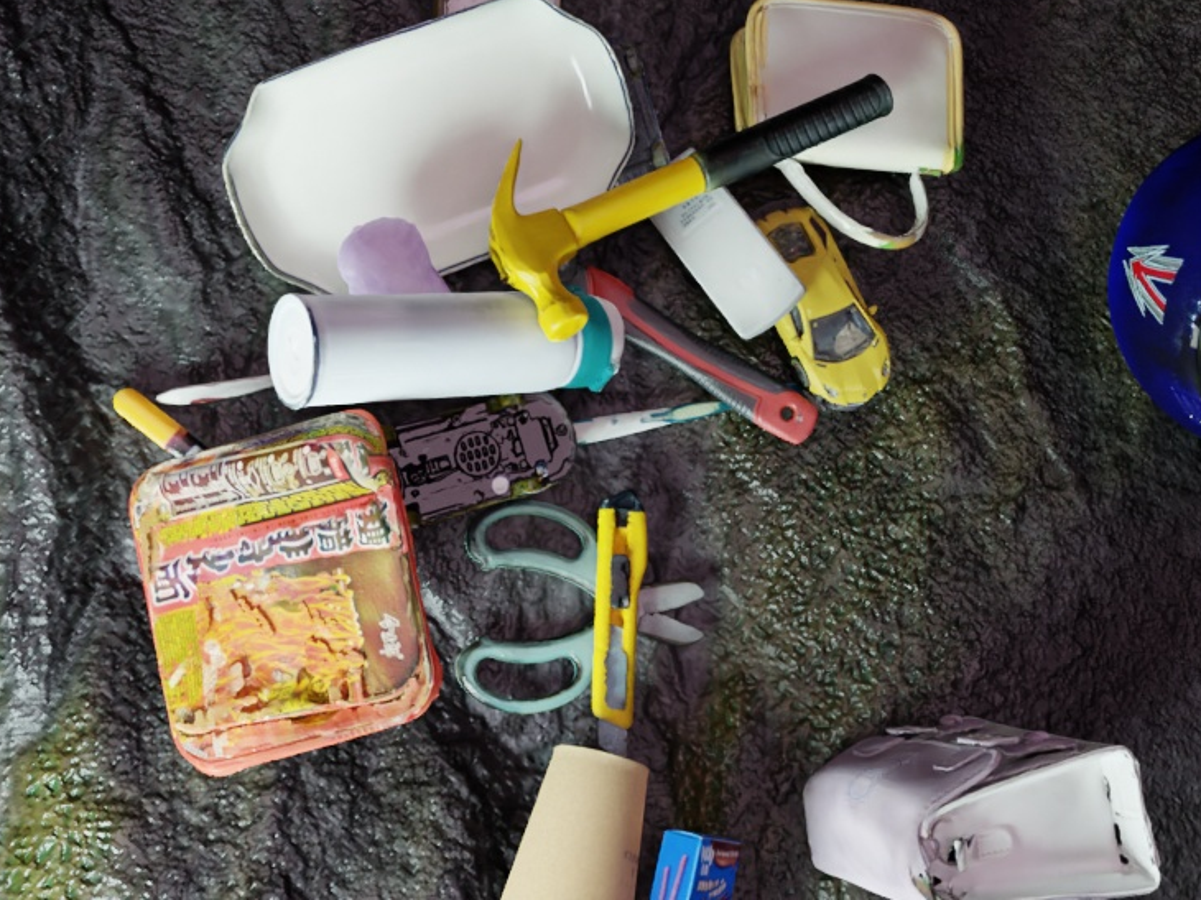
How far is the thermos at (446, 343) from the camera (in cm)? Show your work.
Edge pixels: (267, 350), (625, 343)
Physical size across the line of sight ≈ 22.2 cm
Size in pixels = √((625 - 267)² + (350 - 343)²) = 358 px
Focal length ≈ 1510 px
Depth = focal length · physical size / size in pixels = 1510 · 22.2 / 358 = 93.6 cm
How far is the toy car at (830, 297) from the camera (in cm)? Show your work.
Edge pixels: (768, 213), (868, 402)
Physical size across the line of sight ≈ 14.9 cm
Size in pixels = √((868 - 768)² + (402 - 213)²) = 214 px
Depth = focal length · physical size / size in pixels = 1510 · 14.9 / 214 = 105.1 cm
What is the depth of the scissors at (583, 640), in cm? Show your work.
Edge pixels: (473, 643), (697, 641)
Physical size across the line of sight ≈ 14.6 cm
Size in pixels = √((697 - 473)² + (643 - 641)²) = 224 px
Depth = focal length · physical size / size in pixels = 1510 · 14.6 / 224 = 98.4 cm
